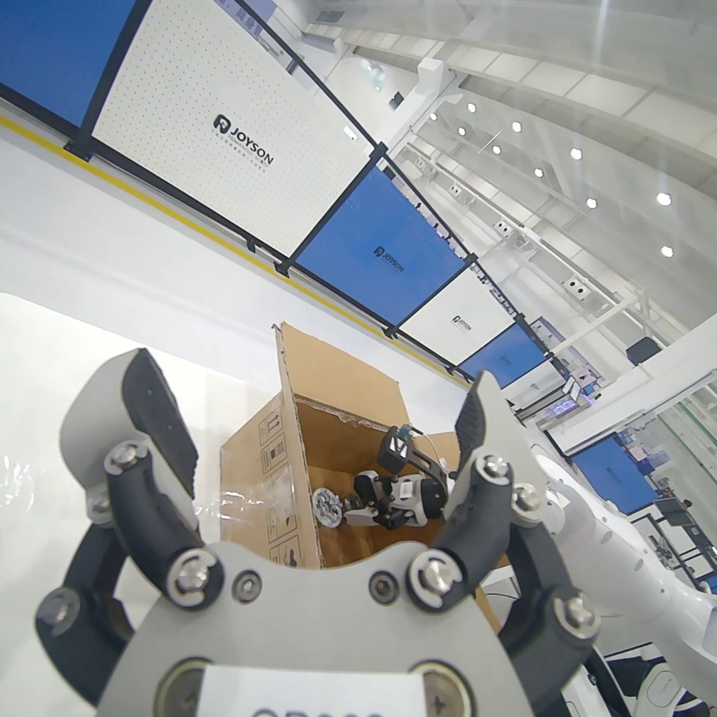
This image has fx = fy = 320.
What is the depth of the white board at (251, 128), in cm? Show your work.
True size ≈ 144.3 cm
Edges: (127, 52), (345, 186)
Apparent size = √((345 - 127)² + (186 - 52)²) = 256 px
Distance = focal length × true size / apparent size = 320 × 144.3 / 256 = 180.4 cm
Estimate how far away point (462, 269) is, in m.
3.133
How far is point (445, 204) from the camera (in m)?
6.669
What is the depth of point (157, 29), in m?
1.501
